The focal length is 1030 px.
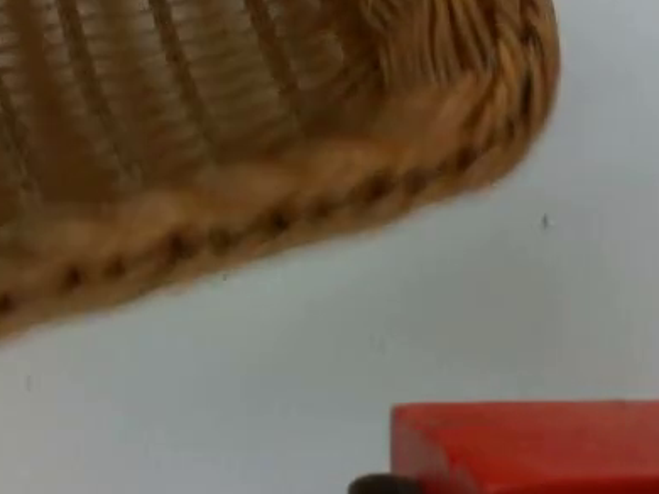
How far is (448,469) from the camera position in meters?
0.099

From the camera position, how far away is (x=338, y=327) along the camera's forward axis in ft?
1.359

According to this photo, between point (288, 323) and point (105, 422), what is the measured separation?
0.081 m

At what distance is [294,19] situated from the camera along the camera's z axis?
42.7 cm

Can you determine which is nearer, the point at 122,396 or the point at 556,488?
the point at 556,488

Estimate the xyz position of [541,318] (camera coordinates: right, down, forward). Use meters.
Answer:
(0.087, 0.030, 0.435)

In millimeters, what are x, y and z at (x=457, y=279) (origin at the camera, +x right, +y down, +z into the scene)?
(52, 14, 431)

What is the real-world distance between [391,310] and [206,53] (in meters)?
0.128

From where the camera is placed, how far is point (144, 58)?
1.342 feet

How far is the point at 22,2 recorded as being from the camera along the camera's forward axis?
1.317 feet

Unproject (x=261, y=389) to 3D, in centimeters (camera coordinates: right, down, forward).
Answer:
(-2.7, 5.6, 40.1)

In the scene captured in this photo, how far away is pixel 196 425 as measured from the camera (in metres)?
0.392

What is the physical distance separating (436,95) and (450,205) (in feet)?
0.208

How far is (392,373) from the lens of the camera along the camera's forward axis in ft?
1.361

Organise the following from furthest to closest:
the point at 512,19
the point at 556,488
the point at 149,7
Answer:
the point at 149,7 > the point at 512,19 > the point at 556,488

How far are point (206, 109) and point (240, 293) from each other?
0.246ft

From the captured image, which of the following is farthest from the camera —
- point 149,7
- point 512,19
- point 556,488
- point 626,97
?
point 626,97

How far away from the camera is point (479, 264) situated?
0.435 meters

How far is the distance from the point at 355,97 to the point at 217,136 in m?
0.060

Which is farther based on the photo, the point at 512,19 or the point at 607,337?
the point at 607,337

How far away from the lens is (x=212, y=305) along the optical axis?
404mm

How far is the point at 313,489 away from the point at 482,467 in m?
0.313
